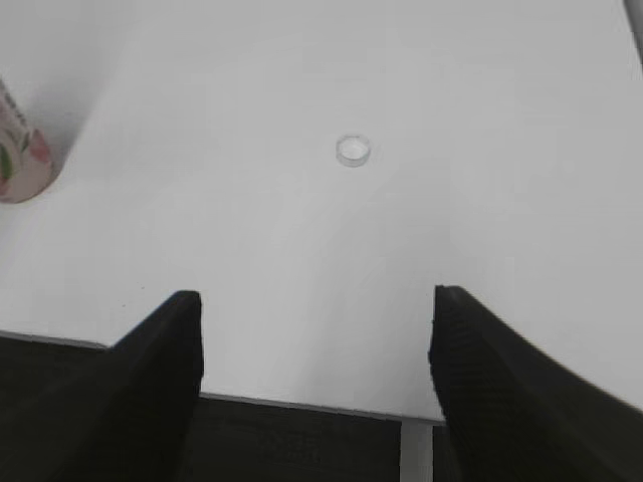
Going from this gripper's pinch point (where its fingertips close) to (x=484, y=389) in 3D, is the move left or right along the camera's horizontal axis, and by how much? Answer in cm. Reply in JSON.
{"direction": "right", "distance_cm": 3.0}

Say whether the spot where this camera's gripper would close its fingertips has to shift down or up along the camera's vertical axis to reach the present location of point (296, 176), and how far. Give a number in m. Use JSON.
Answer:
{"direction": "up", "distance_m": 0.066}

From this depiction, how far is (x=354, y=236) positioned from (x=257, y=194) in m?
0.091

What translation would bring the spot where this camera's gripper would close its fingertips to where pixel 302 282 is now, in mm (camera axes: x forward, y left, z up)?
(256, 15, -21)

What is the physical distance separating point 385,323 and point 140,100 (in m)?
0.312

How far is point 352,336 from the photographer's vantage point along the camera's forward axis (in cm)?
35.6

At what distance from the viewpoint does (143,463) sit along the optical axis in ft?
0.274

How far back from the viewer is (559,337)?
1.173 feet

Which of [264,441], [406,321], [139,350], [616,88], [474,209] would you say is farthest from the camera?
[264,441]

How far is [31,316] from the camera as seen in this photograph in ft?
1.189

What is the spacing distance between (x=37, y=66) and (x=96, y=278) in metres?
0.257

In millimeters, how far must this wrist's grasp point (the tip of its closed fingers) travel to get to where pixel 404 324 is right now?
252

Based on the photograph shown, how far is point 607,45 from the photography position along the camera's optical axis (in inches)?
20.32

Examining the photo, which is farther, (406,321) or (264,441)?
(264,441)

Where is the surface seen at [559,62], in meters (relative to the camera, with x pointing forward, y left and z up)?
(0.503, -0.238, 0.162)

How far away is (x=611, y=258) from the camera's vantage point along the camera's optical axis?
390mm

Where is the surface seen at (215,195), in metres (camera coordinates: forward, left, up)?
(0.418, 0.092, 0.023)

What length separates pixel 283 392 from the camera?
336 millimetres

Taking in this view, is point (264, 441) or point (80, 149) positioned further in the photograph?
point (264, 441)

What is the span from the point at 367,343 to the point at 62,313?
22.3 centimetres

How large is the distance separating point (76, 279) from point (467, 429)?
0.353 meters

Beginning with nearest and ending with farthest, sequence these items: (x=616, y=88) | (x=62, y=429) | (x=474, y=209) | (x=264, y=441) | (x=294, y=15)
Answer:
(x=62, y=429), (x=474, y=209), (x=616, y=88), (x=294, y=15), (x=264, y=441)

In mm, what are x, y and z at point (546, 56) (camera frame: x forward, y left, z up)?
(507, -226, 169)

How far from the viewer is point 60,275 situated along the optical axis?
14.94 inches

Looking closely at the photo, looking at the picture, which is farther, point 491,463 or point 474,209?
point 474,209

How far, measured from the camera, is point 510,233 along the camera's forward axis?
0.401m

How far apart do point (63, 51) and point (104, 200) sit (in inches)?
7.85
